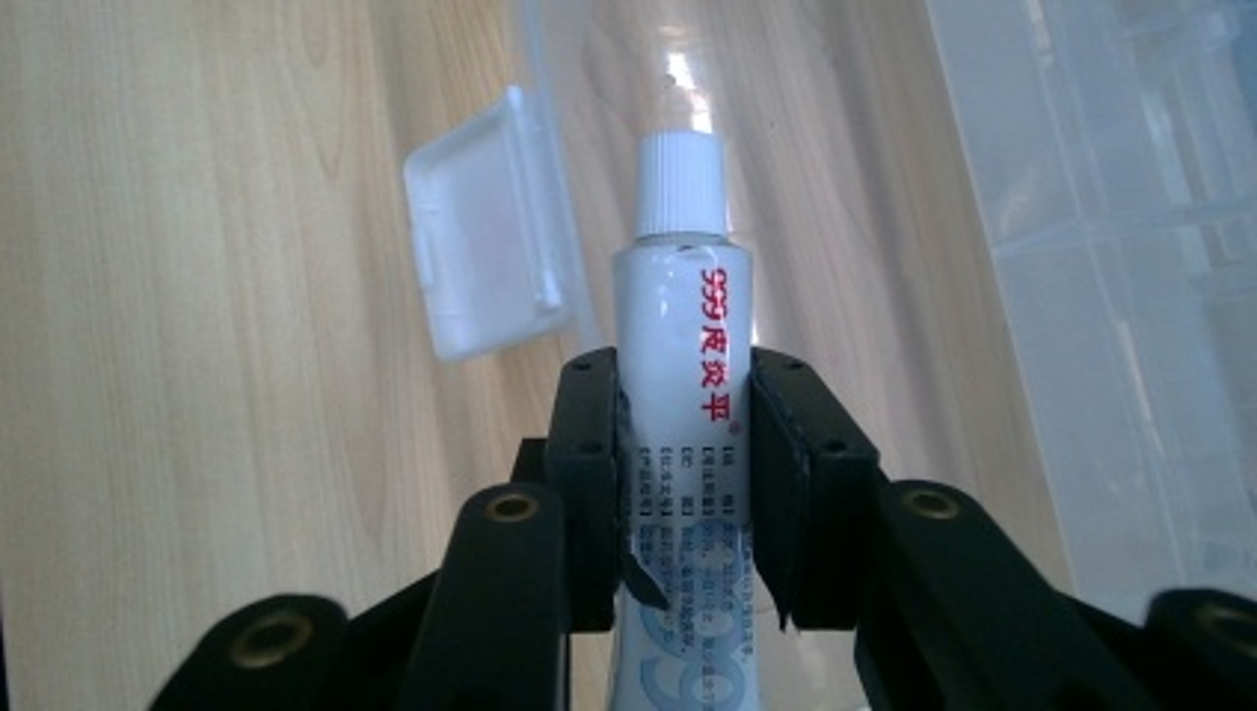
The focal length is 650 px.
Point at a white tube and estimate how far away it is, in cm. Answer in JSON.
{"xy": [683, 274], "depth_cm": 9.4}
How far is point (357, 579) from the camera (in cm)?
23.9
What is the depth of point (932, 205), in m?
0.305
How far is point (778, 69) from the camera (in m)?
0.299
